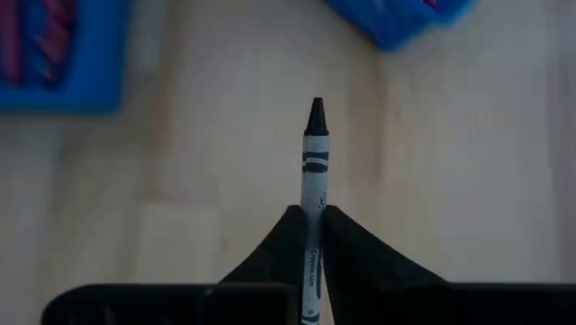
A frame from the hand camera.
How far away does the single grey crayon seen at (316,172) sit from the point where this was shot, in mm?
=> 97 millimetres
What depth would a depth sensor at the camera report for pixel (104,108), in mm?
=> 164 millimetres
depth from camera for pixel (260,143)
Answer in mm.
=> 184 millimetres
